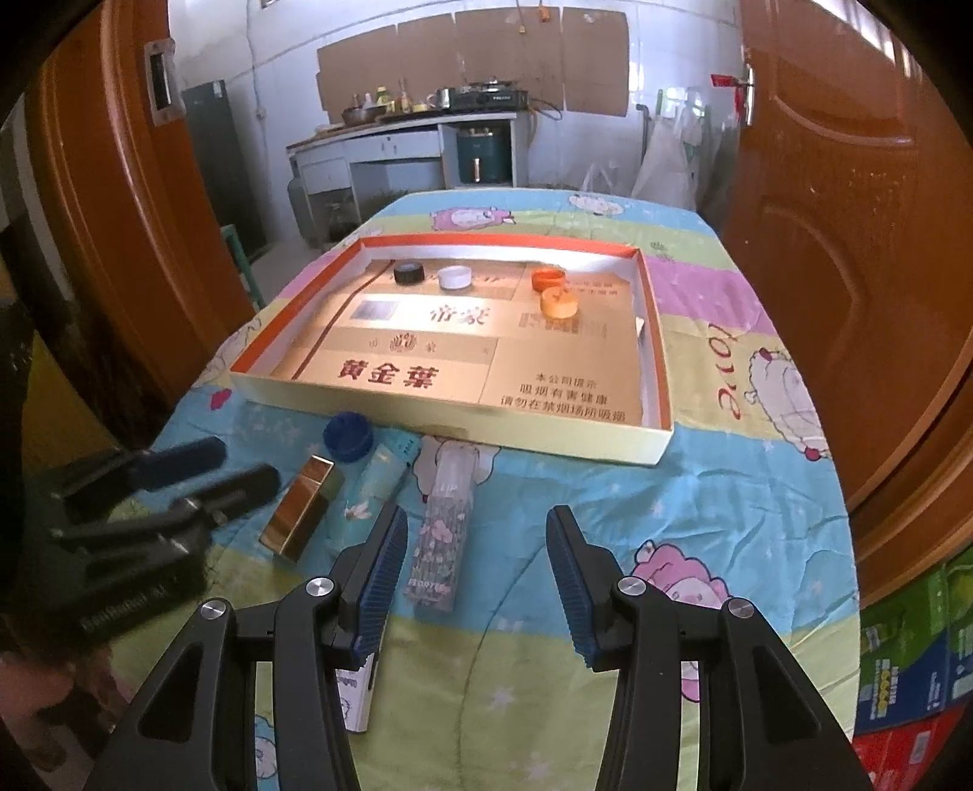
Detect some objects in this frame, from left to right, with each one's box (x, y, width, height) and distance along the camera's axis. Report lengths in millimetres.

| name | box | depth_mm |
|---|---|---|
| shallow cardboard box | [230, 232, 443, 233] | 260 |
| brown box | [259, 456, 85, 106] | 183 |
| dark blue bottle cap | [323, 411, 51, 52] | 220 |
| black bottle cap | [393, 261, 32, 25] | 337 |
| clear plastic pencil case | [406, 442, 72, 170] | 149 |
| white bottle cap | [438, 265, 34, 25] | 316 |
| gas stove | [438, 78, 90, 35] | 1127 |
| orange bottle cap | [531, 267, 35, 26] | 321 |
| orange bottle cap | [541, 287, 38, 32] | 273 |
| white plastic bag | [632, 106, 70, 105] | 1062 |

